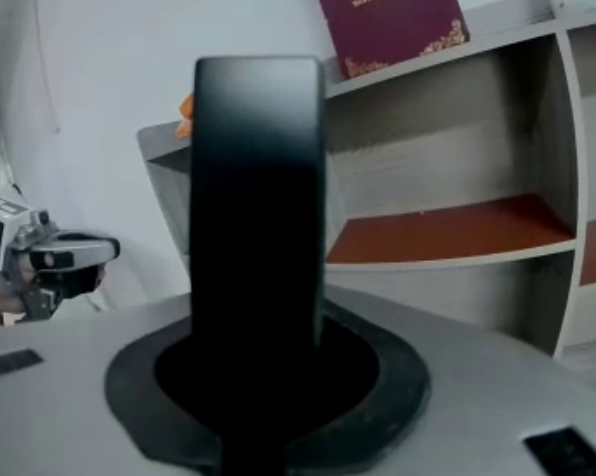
Out of the spot at (192, 26) and the spot at (518, 181), closest to the camera is the spot at (518, 181).
The spot at (324, 49) sits 33.5 cm from the camera.
The direct distance between the spot at (110, 51) and the spot at (324, 49) works out to 71.1 cm.
